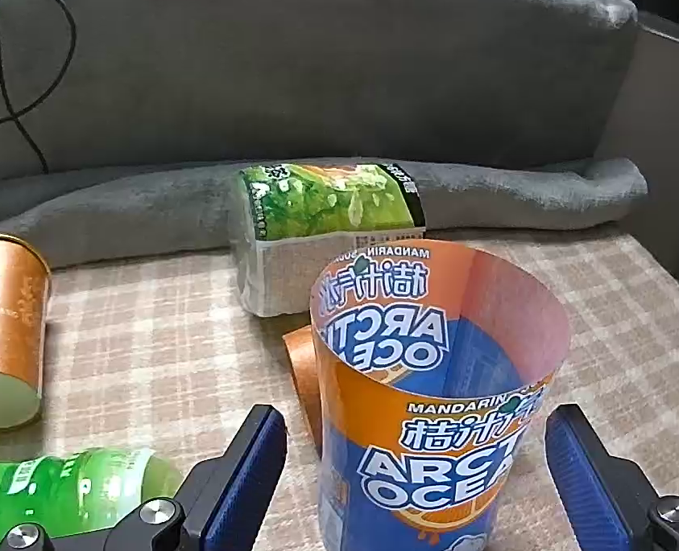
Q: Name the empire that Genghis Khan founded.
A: The Mongol Empire
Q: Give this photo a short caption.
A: Drink packaging on a plaid surface
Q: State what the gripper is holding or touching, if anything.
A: It doesn't appear to be holding anything, though its open jaws are on either side of an orange and blue printed sleeve.
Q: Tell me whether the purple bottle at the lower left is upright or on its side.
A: On its side, but it's green, not purple.
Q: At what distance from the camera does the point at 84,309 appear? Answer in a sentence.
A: The point at 84,309 is at a depth of 0.287 meters.
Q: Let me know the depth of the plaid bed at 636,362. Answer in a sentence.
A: The camera sees the plaid bed at 636,362 at a depth of 0.277 meters.
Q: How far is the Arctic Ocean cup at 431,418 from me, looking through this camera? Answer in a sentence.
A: The camera is separated from the Arctic Ocean cup at 431,418 by 0.101 meters.
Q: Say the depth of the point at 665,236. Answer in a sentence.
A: As far as I can tell, the point at 665,236 is 0.546 meters from the camera.
